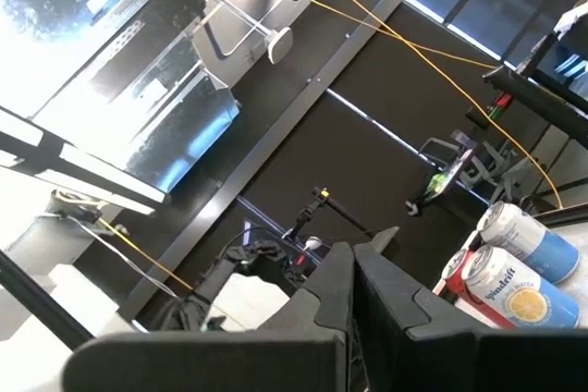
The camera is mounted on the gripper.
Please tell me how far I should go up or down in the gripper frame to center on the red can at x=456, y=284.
Down 229 mm
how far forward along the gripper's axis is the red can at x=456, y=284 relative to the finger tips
Approximately 315 mm
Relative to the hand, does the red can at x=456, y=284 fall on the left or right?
Right
